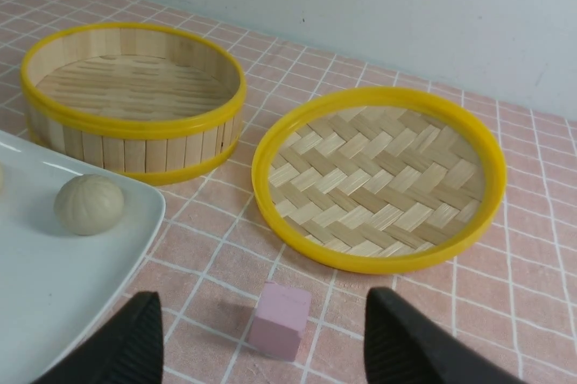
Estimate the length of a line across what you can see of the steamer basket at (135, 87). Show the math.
Physical span: about 22.3 cm
Opposite edges: (24, 59), (240, 132)
Apparent span = sqrt((240 - 24)^2 + (132 - 59)^2) = 228 px
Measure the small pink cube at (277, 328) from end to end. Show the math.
Physical span: about 4.8 cm
Opposite edges: (270, 354), (290, 287)
Apparent span = sqrt((290 - 270)^2 + (354 - 287)^2) = 70 px
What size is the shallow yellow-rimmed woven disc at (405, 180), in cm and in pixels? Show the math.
Physical span: about 21.9 cm
Opposite edges: (253, 180), (505, 180)
Apparent span = 505 - 253 = 252 px
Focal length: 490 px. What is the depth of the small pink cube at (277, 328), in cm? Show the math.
Depth = focal length * physical span / apparent span = 490 * 4.8 / 70 = 33.6 cm
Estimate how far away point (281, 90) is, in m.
0.645
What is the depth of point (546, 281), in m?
0.434
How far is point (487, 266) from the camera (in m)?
0.440
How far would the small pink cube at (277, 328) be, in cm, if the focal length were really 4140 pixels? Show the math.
Depth = focal length * physical span / apparent span = 4140 * 4.8 / 70 = 283.9 cm
